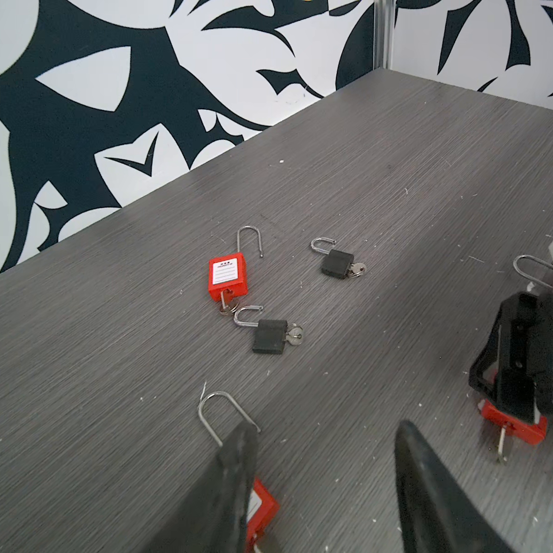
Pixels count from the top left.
**To bring the black padlock at <275, 331> within the gripper's grasp, should the gripper travel toward the camera image's right side?**
No.

**To narrow the gap between the red padlock at <229, 266> and the lock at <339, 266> by nudging only the lock, which side of the lock do you touch, left or right, in the camera's view?**
Right.

**In a photo editor, should I drag the red padlock at <229, 266> left or right to bring it horizontally closer to the lock?**
Right.

